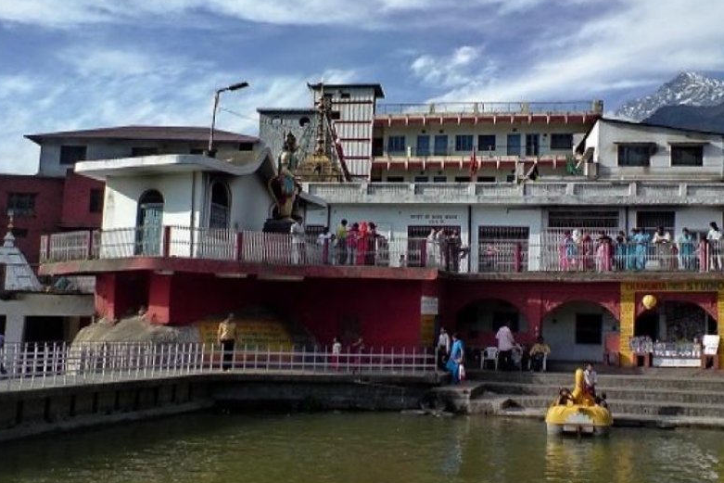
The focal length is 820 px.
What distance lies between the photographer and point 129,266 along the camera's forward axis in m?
24.1

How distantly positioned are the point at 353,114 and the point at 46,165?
19044 millimetres

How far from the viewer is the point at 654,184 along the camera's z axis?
107ft

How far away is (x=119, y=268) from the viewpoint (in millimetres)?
24346

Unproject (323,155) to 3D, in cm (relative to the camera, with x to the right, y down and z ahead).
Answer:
(-201, -457, 4347)

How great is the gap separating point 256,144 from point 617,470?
120ft

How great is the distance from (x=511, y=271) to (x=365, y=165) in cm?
2526

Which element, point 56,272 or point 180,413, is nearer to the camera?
point 180,413

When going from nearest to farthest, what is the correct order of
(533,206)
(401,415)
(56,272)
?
(401,415) < (56,272) < (533,206)

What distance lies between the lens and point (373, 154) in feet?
175

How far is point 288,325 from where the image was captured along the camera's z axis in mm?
27117

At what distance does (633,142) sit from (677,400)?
21897mm

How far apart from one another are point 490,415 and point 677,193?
49.3 feet

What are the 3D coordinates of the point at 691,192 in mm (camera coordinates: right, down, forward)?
(13011, -1942, 32216)

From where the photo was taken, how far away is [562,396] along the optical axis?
19910 mm

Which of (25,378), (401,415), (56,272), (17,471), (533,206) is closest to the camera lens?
(17,471)

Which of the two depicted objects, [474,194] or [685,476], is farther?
[474,194]

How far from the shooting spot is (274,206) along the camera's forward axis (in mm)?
30630

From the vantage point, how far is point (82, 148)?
154ft

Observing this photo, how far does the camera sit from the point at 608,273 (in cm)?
2730

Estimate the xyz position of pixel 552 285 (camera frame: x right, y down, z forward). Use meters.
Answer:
(6.57, 1.53, 28.16)

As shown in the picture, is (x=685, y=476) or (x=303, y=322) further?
(x=303, y=322)

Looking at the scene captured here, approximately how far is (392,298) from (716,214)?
1412cm
